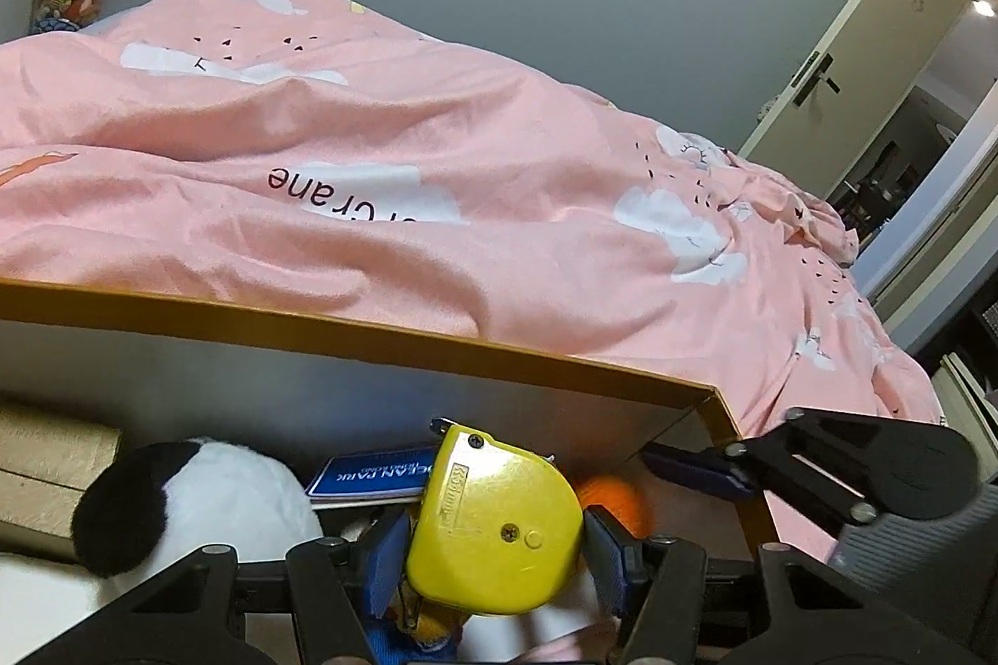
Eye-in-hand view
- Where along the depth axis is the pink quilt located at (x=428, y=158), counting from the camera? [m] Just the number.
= 0.371
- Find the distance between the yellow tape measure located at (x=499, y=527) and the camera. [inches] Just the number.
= 5.4
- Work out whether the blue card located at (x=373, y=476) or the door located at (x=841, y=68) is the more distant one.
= door
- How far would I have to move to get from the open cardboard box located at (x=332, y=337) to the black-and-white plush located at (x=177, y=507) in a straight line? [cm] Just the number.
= 6.4
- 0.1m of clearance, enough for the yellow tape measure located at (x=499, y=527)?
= Yes.
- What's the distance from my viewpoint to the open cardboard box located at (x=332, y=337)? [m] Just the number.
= 0.140
